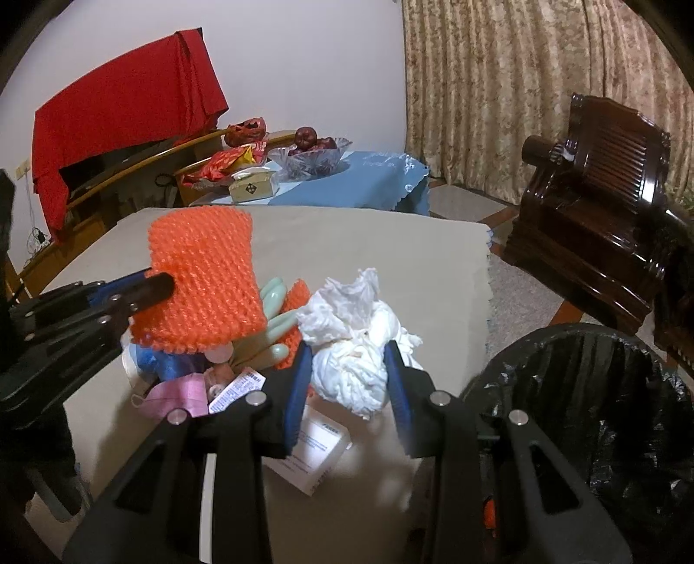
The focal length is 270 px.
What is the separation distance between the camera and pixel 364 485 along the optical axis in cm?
15.1

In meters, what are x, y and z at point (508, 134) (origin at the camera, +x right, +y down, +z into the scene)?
(1.175, -1.104, 1.459)

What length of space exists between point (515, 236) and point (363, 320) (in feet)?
4.046

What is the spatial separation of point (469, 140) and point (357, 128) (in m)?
0.933

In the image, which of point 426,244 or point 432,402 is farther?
point 426,244

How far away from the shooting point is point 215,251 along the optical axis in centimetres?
18.0

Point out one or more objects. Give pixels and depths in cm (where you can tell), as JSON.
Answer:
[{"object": "dark wooden armchair", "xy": [607, 226]}, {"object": "red cloth", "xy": [121, 108]}, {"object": "black-bagged trash bin", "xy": [598, 390]}, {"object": "crumpled white tissue wad", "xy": [356, 347], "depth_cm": 11.8}, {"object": "blue-clothed table", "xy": [356, 182], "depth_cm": 66.4}]

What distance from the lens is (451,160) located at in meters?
1.973

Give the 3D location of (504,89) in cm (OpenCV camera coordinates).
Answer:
(112.8, -140.7, 127.1)

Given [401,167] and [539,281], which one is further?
[539,281]

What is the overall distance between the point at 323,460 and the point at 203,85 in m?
1.572

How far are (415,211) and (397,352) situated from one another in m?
1.002

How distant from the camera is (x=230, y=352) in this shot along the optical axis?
21.3 cm

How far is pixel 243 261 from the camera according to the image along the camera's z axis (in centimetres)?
18.6

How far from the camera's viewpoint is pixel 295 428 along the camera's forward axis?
7.5 cm

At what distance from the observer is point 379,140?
83.71 inches

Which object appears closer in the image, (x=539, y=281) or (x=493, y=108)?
(x=539, y=281)

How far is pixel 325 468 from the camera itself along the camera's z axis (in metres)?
0.151
